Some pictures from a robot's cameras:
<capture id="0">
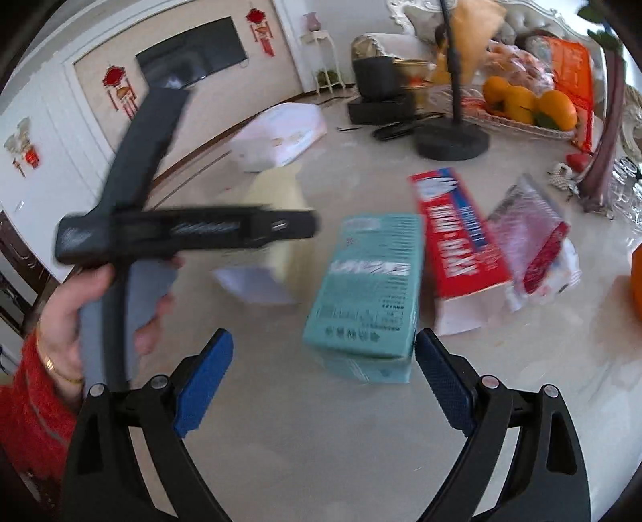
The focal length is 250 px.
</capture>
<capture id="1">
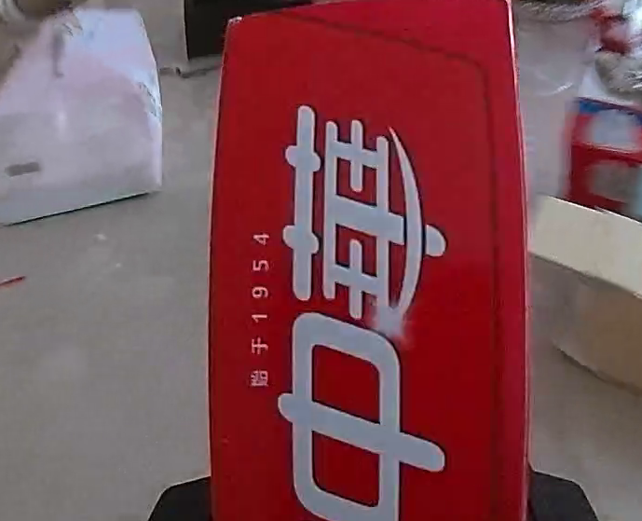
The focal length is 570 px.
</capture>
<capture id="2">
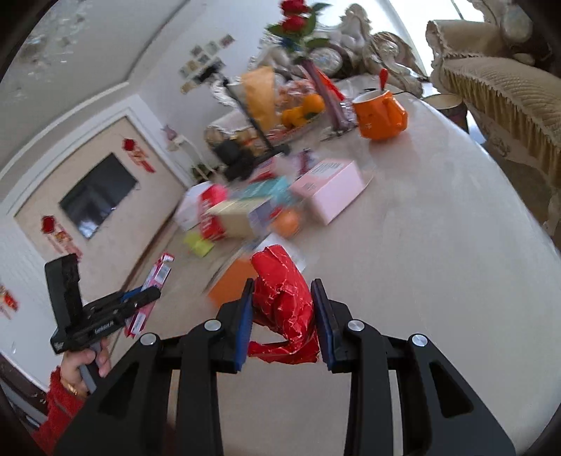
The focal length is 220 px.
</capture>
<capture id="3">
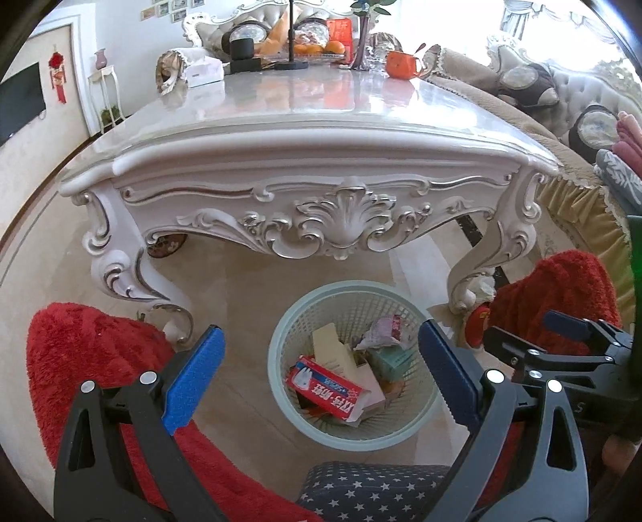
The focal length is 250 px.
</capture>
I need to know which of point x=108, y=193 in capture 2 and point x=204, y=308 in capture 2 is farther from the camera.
Point x=108, y=193 in capture 2 is further.
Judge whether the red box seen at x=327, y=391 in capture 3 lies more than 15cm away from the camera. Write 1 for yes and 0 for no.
1
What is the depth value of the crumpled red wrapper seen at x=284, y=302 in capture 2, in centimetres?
Approximately 9.5cm.
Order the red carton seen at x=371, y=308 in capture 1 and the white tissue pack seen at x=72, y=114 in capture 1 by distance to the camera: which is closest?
the red carton
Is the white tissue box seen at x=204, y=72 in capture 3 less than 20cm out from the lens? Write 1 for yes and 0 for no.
0
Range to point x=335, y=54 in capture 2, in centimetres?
Close to 123.4cm.
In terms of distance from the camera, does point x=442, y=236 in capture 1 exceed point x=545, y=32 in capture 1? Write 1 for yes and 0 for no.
0
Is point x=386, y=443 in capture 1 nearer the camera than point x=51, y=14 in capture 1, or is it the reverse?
Point x=386, y=443 in capture 1 is nearer.
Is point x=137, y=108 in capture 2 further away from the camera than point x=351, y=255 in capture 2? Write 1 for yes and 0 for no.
1
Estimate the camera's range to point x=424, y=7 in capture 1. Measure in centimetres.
8.5cm or so.
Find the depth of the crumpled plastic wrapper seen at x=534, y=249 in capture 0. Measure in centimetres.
Roughly 11.7cm from the viewpoint.
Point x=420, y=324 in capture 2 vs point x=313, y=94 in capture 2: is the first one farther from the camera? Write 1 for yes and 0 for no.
0
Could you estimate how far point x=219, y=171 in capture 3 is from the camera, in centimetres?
The depth is 23.4cm.
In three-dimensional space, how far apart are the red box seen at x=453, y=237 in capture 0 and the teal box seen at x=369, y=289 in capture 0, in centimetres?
Close to 5.7cm.
